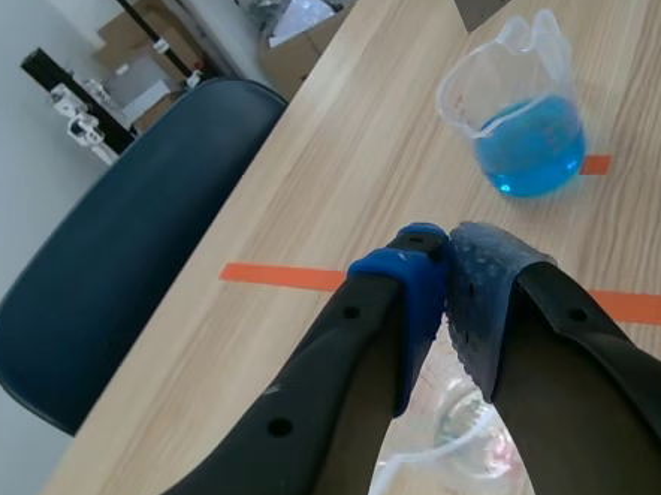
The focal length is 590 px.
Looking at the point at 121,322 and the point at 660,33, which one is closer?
the point at 660,33

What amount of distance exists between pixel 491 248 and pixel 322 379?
0.164 ft

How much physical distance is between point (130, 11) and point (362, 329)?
198.9cm

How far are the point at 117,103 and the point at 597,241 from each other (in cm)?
228.4

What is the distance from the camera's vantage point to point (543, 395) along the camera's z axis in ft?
0.297

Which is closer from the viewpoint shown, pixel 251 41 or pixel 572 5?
pixel 572 5

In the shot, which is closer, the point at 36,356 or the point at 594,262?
the point at 594,262

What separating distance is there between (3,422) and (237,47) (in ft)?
5.494

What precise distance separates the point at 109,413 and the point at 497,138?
402 millimetres

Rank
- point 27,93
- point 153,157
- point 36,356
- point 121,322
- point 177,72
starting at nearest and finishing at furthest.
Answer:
1. point 36,356
2. point 121,322
3. point 153,157
4. point 27,93
5. point 177,72

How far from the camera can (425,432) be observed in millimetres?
345

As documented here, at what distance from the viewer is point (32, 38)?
2205 mm

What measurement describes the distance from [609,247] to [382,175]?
228 mm

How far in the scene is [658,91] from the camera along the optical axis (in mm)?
410

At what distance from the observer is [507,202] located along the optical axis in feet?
1.397

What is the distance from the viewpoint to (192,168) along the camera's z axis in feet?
2.309

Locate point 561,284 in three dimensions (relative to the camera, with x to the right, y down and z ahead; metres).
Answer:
(0.039, 0.006, 0.095)

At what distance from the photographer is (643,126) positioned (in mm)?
398

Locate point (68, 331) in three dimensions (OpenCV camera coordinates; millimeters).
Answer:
(-261, 85, 615)

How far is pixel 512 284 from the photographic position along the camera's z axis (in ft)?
0.323

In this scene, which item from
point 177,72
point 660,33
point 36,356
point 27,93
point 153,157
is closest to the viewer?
point 660,33

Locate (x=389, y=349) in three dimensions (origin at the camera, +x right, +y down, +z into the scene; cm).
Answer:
(1.0, 1.7, 9.6)

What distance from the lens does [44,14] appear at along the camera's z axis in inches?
91.67
